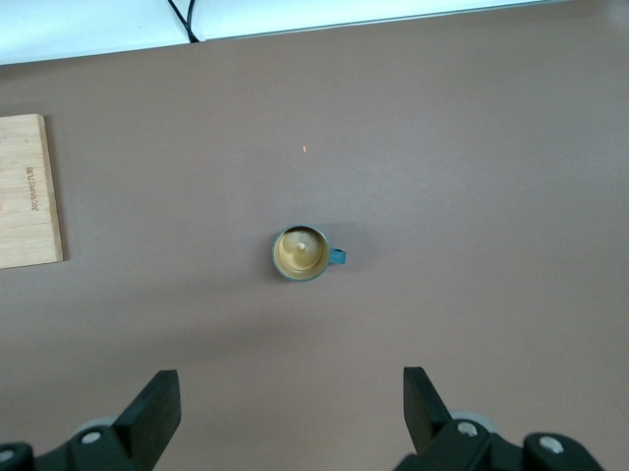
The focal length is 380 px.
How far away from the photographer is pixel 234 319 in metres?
0.636

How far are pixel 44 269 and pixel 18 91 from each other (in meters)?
0.293

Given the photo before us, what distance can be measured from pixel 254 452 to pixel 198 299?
0.279 m

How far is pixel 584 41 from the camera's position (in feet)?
2.068

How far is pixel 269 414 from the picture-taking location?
64.2cm

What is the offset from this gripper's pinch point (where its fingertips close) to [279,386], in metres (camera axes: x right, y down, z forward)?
(-0.052, 0.193, 0.478)

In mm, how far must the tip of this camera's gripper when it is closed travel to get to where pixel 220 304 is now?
497

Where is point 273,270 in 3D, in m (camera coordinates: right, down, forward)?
(-0.072, 0.055, 0.634)

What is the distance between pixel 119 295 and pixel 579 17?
897 mm

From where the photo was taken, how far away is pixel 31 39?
0.609m

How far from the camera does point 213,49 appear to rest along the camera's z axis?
61.9 centimetres

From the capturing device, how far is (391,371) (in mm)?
644

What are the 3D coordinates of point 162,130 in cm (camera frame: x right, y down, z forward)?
(-25.4, -17.5, 62.2)

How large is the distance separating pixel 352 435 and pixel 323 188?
16.62 inches

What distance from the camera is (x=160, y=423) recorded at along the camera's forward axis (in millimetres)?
131

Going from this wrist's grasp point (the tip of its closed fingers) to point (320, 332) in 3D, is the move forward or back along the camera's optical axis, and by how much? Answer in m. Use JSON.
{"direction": "forward", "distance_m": 0.476}

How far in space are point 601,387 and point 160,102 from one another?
89.2 cm

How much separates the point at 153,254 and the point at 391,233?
0.397 metres

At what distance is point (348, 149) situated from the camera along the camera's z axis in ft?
2.064

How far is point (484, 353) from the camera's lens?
64.6 cm

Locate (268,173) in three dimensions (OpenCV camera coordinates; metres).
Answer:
(-0.079, -0.105, 0.628)

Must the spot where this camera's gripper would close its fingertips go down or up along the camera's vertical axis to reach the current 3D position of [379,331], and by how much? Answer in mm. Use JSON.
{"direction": "down", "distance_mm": 99}
